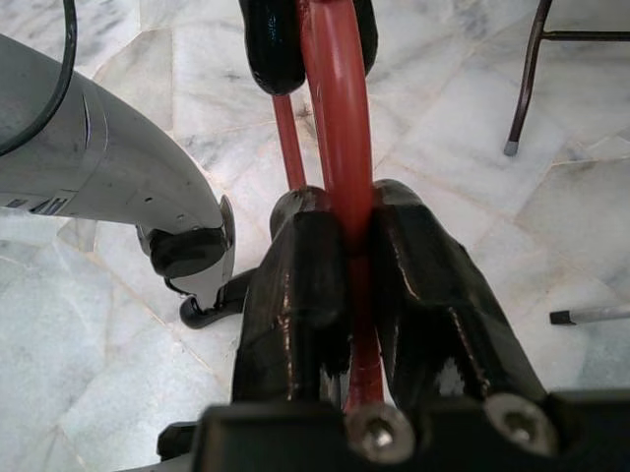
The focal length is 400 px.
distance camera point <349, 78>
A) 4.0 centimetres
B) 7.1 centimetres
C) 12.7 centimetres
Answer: B
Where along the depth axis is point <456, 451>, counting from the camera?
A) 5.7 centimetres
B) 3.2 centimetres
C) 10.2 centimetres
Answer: A
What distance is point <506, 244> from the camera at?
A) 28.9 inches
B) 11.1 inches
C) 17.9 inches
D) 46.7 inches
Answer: A
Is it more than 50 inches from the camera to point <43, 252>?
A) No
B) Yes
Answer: A
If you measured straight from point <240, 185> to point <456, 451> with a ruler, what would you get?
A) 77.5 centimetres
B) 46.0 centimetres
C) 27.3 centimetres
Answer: A
